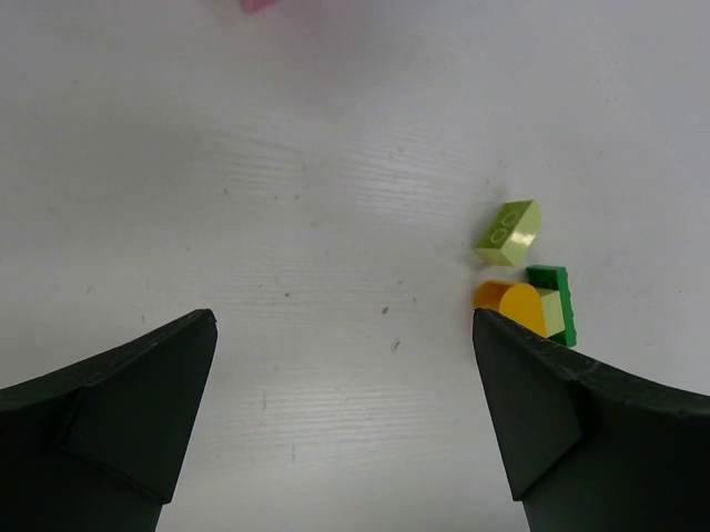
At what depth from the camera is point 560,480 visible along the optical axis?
8.7 centimetres

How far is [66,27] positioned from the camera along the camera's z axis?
22.4cm

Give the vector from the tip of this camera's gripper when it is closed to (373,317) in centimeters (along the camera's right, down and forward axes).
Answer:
(1.6, 1.5, 15.2)

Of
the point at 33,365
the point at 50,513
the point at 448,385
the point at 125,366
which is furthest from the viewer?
the point at 448,385

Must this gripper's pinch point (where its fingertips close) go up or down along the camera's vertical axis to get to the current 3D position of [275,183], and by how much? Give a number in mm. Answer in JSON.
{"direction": "up", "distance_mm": 71}

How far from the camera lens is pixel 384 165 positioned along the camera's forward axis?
0.296 meters

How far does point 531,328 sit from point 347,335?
0.444 ft

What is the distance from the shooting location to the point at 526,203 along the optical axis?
1.025 feet

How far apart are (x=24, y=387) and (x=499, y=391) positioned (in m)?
0.113

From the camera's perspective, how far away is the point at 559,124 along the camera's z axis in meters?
0.351

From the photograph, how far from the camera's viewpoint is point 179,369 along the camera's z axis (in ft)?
0.401

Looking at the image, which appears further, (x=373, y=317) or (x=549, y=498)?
(x=373, y=317)

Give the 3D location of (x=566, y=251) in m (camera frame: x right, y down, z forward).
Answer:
(0.175, -0.018, 0.364)

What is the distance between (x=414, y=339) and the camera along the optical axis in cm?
31.5

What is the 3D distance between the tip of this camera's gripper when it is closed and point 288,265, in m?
0.134

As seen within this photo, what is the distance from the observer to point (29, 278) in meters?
0.225

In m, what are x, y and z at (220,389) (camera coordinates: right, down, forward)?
(-0.085, 0.072, 0.266)

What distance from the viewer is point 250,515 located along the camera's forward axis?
27.9cm

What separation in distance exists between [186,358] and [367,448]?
213 millimetres

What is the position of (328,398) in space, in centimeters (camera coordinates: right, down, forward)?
(-2.0, 8.5, 29.3)

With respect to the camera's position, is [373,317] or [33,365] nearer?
[33,365]

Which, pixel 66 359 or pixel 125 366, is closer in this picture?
pixel 125 366

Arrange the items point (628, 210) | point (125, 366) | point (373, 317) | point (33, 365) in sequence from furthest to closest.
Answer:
point (628, 210) > point (373, 317) > point (33, 365) > point (125, 366)

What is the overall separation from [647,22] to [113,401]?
0.490m

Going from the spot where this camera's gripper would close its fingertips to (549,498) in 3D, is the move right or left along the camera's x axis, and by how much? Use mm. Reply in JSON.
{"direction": "right", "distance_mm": 47}

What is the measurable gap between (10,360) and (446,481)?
0.975 feet

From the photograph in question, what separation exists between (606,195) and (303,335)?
290 millimetres
